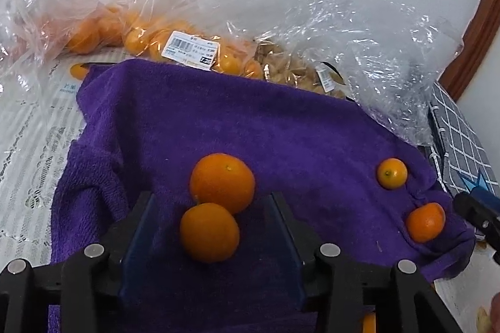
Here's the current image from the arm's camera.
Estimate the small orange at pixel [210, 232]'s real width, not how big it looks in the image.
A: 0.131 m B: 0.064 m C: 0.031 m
C
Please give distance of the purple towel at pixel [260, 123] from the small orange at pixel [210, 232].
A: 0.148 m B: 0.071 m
A
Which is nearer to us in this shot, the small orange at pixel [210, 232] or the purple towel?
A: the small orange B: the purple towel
A
